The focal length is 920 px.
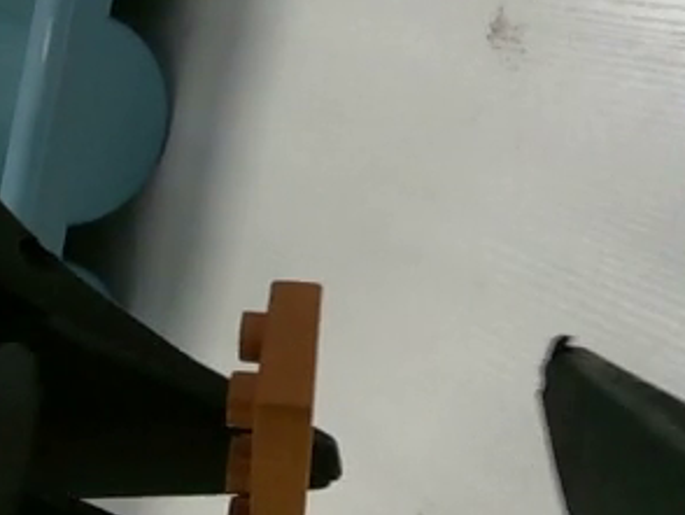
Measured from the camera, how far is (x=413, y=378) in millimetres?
346

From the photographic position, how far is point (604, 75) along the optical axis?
298 millimetres

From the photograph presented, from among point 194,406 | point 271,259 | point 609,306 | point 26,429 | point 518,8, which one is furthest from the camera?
point 271,259

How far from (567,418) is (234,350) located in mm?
292

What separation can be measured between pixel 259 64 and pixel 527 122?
14.8cm

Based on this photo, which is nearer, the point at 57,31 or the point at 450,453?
the point at 450,453

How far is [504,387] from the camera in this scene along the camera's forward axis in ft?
1.044

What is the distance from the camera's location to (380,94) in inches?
14.37

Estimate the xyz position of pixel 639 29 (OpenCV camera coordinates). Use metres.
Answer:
(0.093, -0.071, 0.291)

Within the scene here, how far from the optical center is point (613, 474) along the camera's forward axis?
12.1 cm

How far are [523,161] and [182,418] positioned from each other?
6.79 inches

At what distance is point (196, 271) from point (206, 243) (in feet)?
0.048

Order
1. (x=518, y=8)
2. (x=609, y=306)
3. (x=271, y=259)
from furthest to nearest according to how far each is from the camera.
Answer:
(x=271, y=259)
(x=518, y=8)
(x=609, y=306)

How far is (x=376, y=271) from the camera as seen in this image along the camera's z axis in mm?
362

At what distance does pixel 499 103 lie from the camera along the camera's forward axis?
0.326 m

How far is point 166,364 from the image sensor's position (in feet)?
0.608

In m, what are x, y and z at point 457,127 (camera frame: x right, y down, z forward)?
(0.042, -0.048, 0.338)

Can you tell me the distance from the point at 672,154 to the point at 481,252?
7.4cm

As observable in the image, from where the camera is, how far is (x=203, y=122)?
44.5cm

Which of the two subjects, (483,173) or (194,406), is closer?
(194,406)

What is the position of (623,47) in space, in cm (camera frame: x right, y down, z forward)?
(8.9, -6.6, 29.4)

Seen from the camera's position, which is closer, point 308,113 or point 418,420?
point 418,420

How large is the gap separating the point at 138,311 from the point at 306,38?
172 mm
